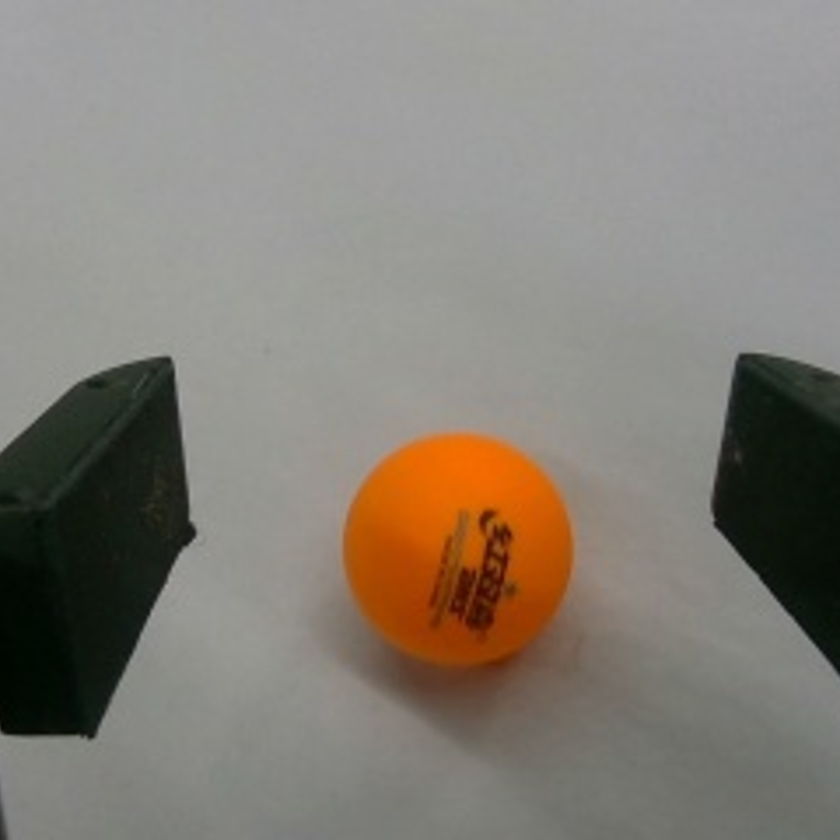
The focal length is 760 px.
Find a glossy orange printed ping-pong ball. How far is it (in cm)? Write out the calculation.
Position in the image: (456, 540)
Edges: (344, 549), (572, 549)
Span in the image = 572 - 344 = 228 px
Actual span ≈ 3.7 cm
Distance = focal length · actual span / span in the image = 760 · 3.7 / 228 = 12.3 cm
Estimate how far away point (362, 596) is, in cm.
12.7
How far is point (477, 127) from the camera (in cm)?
22.7
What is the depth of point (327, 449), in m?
0.168
